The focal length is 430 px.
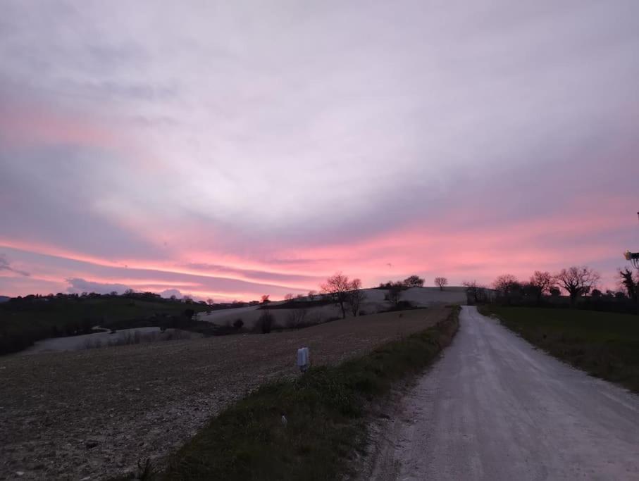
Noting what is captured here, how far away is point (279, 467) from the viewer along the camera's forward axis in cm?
723

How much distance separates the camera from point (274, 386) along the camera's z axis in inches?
528

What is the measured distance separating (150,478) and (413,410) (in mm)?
8187

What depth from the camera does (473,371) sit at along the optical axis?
19.9 metres

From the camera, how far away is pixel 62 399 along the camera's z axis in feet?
59.4

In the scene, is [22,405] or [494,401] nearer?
[494,401]

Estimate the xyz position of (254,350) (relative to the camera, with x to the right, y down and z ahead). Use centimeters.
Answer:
(-634, 1076, 4228)

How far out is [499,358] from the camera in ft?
80.1

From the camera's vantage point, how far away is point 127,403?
16.2 m

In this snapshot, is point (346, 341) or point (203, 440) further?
point (346, 341)

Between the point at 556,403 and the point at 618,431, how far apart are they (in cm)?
318

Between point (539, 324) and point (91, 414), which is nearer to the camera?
point (91, 414)

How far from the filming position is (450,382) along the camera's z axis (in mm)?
17172

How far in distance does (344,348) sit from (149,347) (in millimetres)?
32213

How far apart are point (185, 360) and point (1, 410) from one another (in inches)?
732

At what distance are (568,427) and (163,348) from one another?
4948 centimetres

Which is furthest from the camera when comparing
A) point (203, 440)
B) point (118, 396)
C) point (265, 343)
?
point (265, 343)

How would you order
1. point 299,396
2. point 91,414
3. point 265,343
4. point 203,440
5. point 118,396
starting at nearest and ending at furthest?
point 203,440 < point 299,396 < point 91,414 < point 118,396 < point 265,343

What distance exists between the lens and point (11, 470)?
8570 millimetres

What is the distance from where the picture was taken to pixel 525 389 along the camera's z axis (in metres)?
15.3

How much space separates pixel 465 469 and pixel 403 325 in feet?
180

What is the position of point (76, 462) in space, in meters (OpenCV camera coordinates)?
(-5.07, 4.63, 9.02)

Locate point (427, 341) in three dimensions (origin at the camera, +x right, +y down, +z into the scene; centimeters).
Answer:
(738, 685, 2939)
